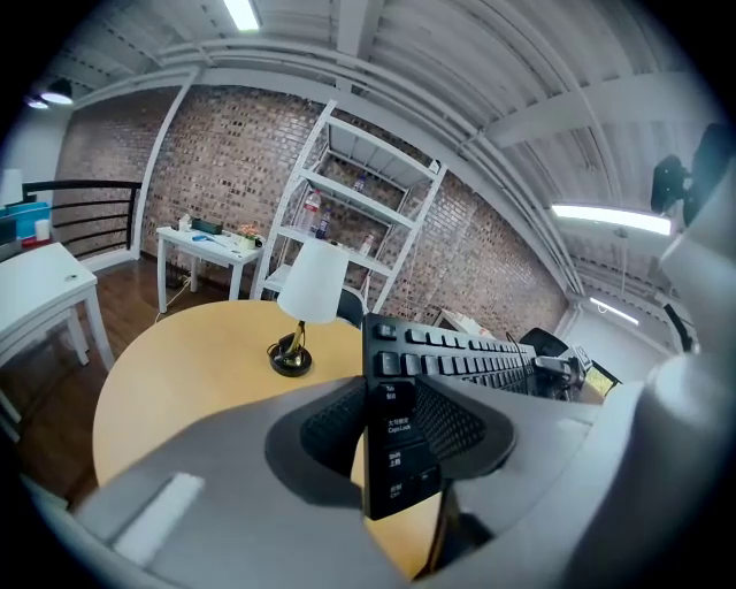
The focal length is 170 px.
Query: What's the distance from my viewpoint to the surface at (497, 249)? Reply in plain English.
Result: About 2.18 m from the camera.
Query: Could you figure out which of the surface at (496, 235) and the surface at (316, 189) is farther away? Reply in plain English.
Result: I'd go with the surface at (496, 235).
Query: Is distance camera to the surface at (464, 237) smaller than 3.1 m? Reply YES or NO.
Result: YES.
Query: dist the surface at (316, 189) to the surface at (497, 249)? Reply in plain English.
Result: ~2.51 m
